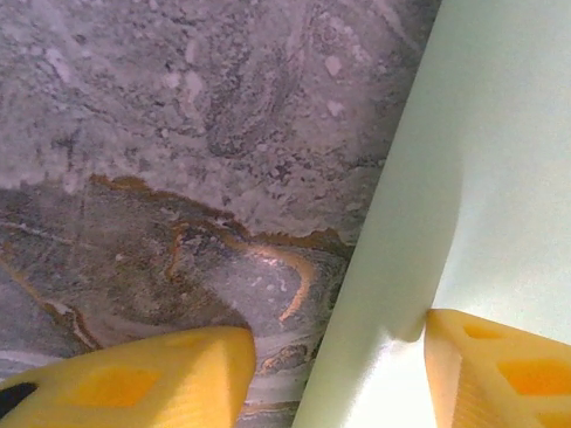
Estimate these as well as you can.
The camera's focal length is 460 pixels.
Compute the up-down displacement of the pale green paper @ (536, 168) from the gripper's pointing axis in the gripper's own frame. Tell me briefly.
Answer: About 3cm up.
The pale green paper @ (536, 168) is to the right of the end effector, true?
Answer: Yes.
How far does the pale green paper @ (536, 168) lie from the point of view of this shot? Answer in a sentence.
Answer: The pale green paper @ (536, 168) sits about 9cm away.
